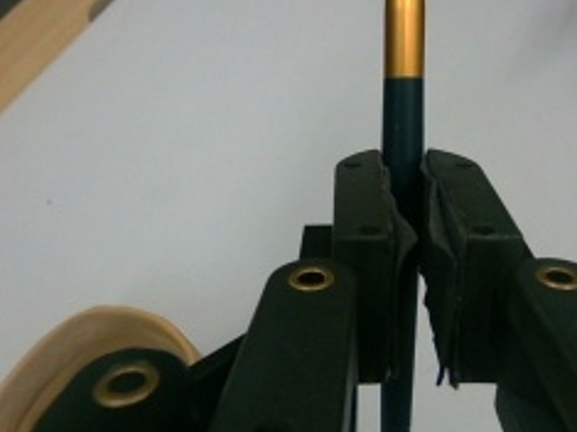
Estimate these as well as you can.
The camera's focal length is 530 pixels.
The range offset of the surface at (151, 148) beyond the surface at (74, 303) is 1.9 inches.
The range offset of the surface at (494, 79) beyond the surface at (325, 276) is 10.1 inches.
The range offset of the surface at (77, 1) beyond the surface at (57, 266) is 6.0 inches.
The depth at the surface at (327, 195) is 12.0 inches.
